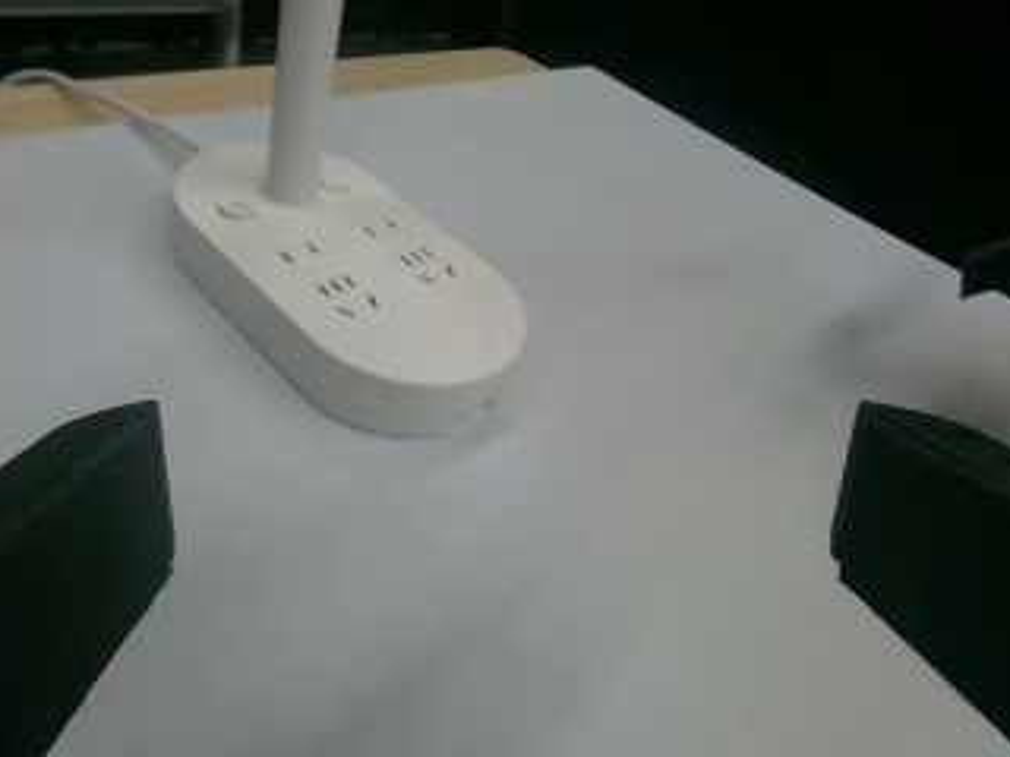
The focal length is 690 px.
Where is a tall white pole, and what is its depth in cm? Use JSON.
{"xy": [298, 96], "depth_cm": 26.6}
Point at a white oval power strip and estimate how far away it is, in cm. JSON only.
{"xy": [355, 298], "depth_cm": 26.6}
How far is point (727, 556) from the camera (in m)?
0.259
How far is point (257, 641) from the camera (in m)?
0.195
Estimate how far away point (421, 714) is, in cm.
19.1
